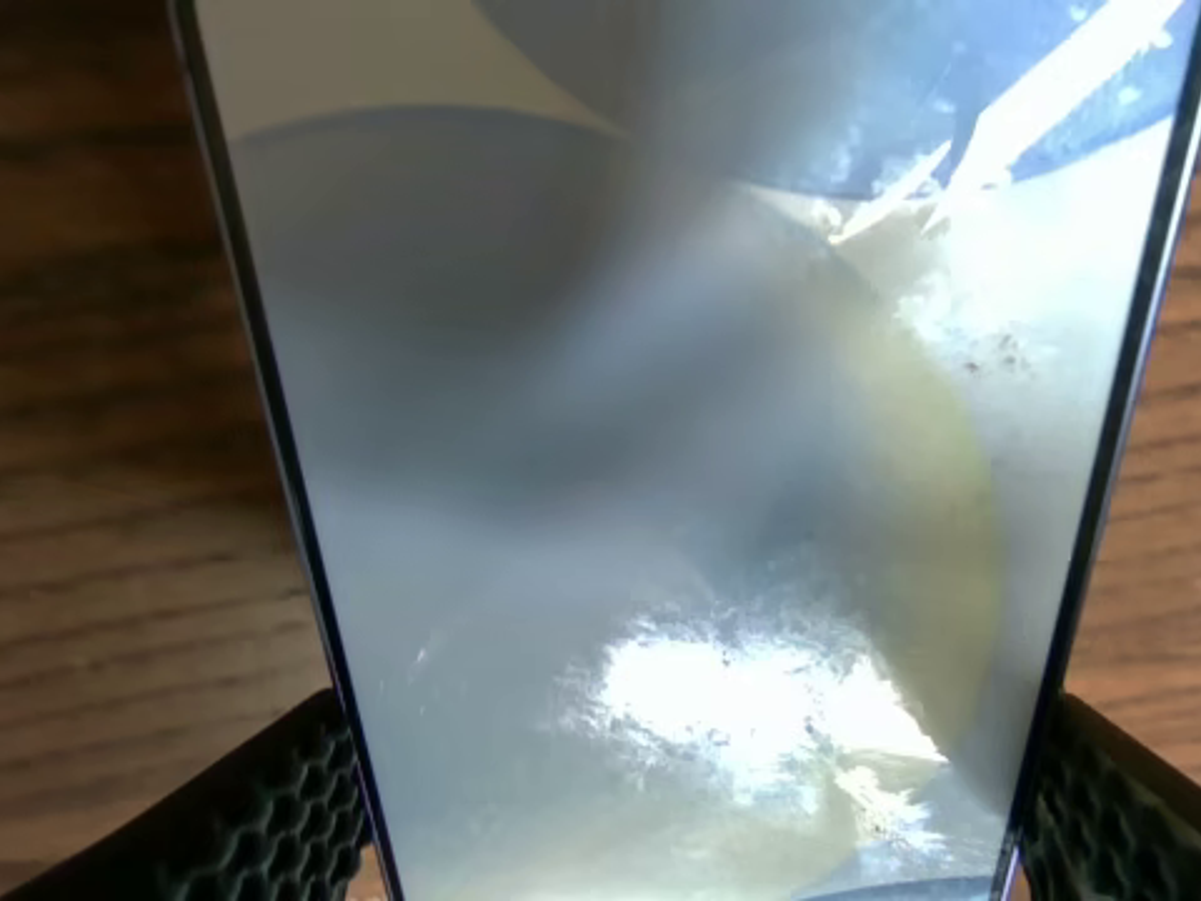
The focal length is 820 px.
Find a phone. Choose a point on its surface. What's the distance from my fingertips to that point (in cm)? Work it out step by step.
Where the fingertips would meet: at (664, 740), depth ~ 9.5 cm
Phone: at (701, 264), depth ~ 6.6 cm
Ahead = object depth - fingertip depth = 6.6 - 9.5 = -2.9 cm
Right of the fingertips ~ 0.3 cm
Down from the fingertips ~ -4.9 cm
Total distance = sqrt(ahead**2 + right**2 + down**2) = sqrt((-2.9)**2 + 0.3**2 + (-4.9)**2) = 5.7 cm
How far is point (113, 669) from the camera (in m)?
0.103
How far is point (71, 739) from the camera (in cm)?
10.8
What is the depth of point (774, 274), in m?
0.067
